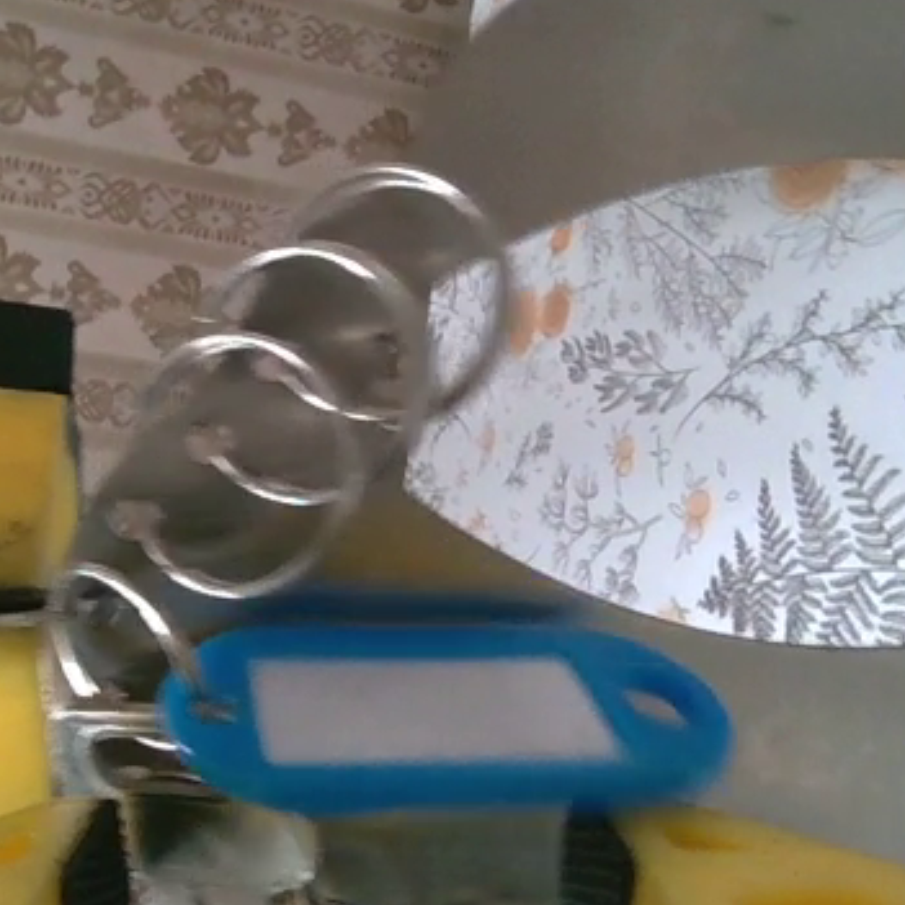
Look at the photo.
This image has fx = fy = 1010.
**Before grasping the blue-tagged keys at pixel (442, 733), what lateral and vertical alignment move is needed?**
0.008 metres right and 0.017 metres up

